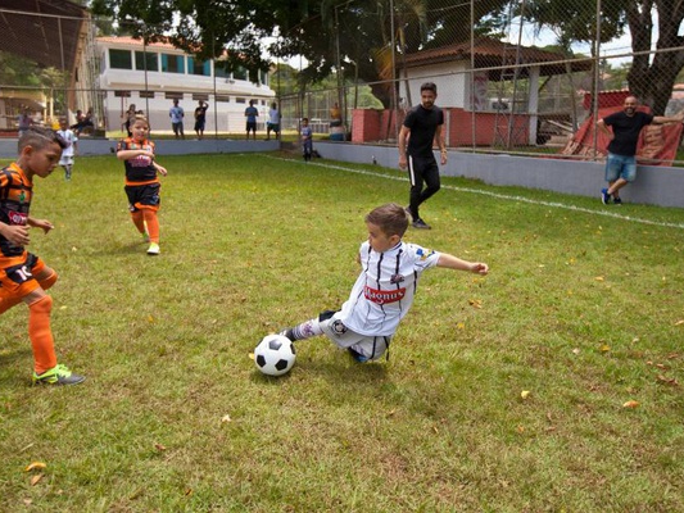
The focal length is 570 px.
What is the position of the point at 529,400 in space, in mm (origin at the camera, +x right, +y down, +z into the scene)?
(1153, 888, 3466)

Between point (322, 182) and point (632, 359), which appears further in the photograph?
point (322, 182)

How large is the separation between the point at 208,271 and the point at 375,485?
4017 mm

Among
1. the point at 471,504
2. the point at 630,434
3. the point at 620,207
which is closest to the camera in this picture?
the point at 471,504

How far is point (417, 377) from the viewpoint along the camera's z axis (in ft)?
12.4

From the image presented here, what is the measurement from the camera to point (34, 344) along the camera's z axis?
3615 mm

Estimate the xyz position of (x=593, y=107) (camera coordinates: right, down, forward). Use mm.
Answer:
(5401, -3210, 12065)

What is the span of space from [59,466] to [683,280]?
585 cm

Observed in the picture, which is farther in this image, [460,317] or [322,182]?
[322,182]

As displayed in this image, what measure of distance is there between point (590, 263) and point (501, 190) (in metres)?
6.52

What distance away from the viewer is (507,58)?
16.2 meters

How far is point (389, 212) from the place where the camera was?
3.50 meters

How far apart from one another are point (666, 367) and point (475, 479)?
6.65ft

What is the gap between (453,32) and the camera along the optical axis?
16558 mm

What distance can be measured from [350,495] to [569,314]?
3.06 m

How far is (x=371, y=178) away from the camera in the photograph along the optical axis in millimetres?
15244

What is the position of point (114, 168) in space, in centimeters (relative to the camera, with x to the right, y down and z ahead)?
(-703, -272, 1772)

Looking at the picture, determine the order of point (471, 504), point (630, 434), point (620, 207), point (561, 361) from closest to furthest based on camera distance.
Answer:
point (471, 504)
point (630, 434)
point (561, 361)
point (620, 207)

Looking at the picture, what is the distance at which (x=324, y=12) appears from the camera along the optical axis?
20.0m

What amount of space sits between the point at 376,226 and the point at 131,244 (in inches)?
197

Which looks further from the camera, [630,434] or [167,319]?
[167,319]

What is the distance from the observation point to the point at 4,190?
11.8 ft

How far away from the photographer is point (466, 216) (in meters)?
9.53
